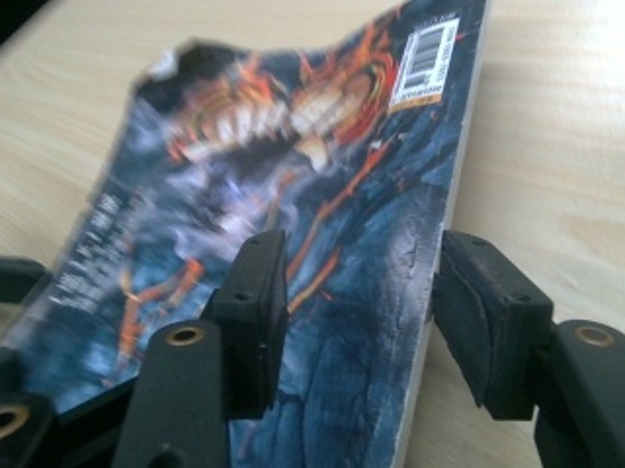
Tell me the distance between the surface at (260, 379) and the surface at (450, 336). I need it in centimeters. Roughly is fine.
~4 cm
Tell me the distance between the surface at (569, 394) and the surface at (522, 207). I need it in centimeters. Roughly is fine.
~10 cm
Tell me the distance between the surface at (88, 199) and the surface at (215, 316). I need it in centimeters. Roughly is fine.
~22 cm
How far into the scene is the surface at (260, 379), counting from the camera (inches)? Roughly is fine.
~3 in
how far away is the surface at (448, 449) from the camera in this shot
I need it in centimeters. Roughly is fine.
~11 cm
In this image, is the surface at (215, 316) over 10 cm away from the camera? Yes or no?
No
